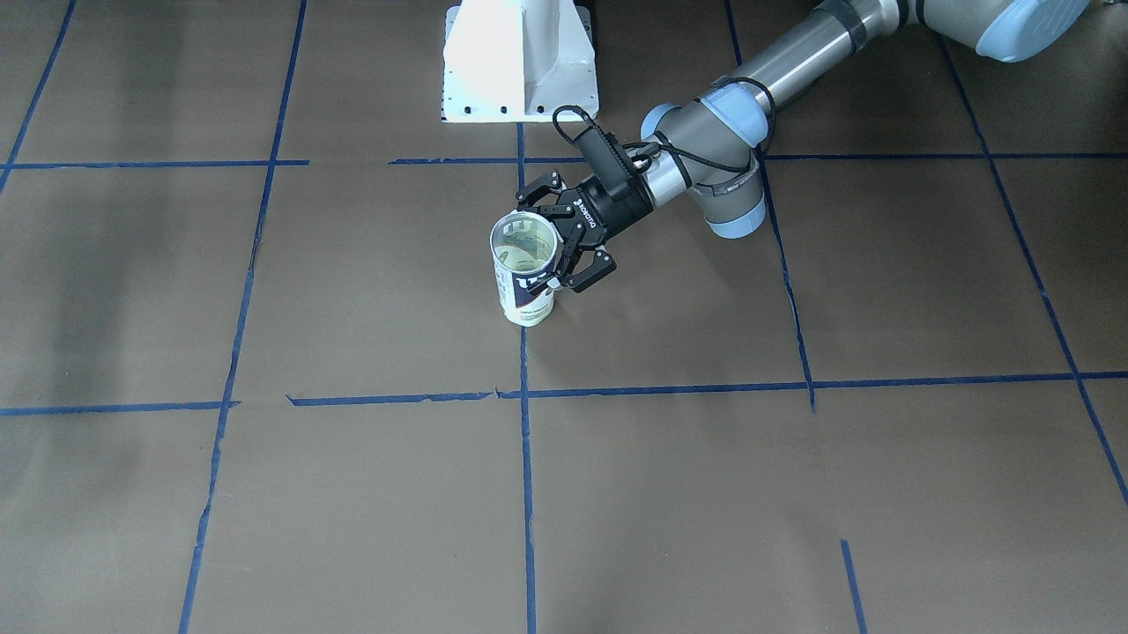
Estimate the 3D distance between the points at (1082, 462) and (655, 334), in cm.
60.3
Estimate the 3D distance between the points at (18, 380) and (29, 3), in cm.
72.3
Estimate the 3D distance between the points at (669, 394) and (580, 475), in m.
0.17
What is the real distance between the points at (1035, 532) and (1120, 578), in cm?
10.8
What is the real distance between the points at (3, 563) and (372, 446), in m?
0.44
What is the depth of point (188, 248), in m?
0.90
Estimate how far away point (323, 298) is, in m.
0.88
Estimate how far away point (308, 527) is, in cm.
75.3
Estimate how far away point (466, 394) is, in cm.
82.8
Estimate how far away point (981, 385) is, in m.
0.87
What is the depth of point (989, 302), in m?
0.93
